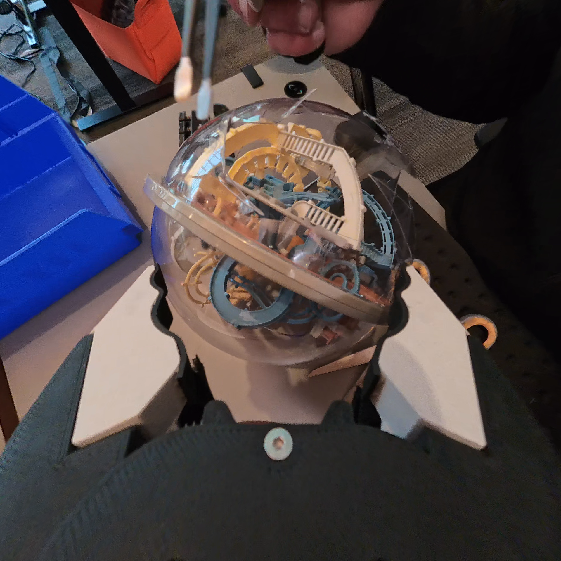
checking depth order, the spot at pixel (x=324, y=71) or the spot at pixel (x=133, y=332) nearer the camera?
The spot at pixel (x=133, y=332)
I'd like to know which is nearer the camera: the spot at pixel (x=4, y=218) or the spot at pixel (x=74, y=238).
The spot at pixel (x=74, y=238)
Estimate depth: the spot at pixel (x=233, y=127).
Around 13.1cm
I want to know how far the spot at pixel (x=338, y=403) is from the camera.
Around 6.0cm
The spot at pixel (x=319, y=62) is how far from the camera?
Around 38.2cm
